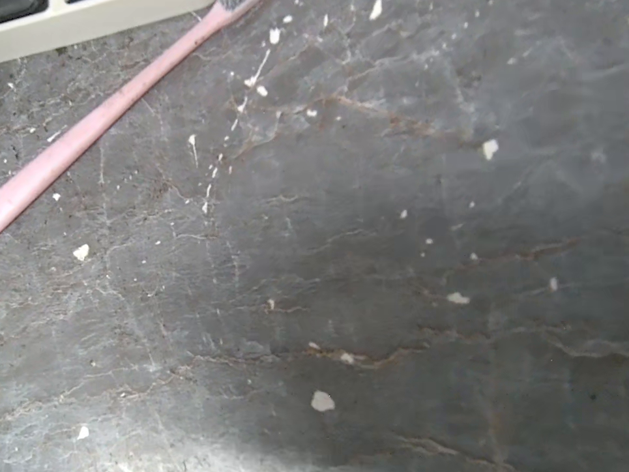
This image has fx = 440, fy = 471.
Query: At what distance from the camera does the spot at 452,79 appear?
(A) 121 millimeters
(B) 56 millimeters
(C) 83 millimeters
(D) 178 millimeters
Result: (D) 178 millimeters
Query: camera to the spot at 594,401 distance pls
(A) 162 millimeters
(B) 89 millimeters
(C) 295 millimeters
Result: (A) 162 millimeters
Query: How far away from the viewer does the spot at 300,155 sit?
(A) 175 millimeters
(B) 323 millimeters
Result: (A) 175 millimeters
Query: I'm wondering how far the spot at 300,155 is from the spot at 558,369.
(A) 49 millimeters
(B) 106 millimeters
Result: (B) 106 millimeters
Query: Give the depth of the spot at 558,369 relative to the camera.
(A) 326 millimeters
(B) 164 millimeters
Result: (B) 164 millimeters
Query: How far into the scene is the spot at 371,412, counting from the camera?
(A) 162 millimeters
(B) 243 millimeters
Result: (A) 162 millimeters
Query: Would the spot at 620,308 be more than 100 millimeters from the camera in this shot?
(A) No
(B) Yes
Result: (B) Yes
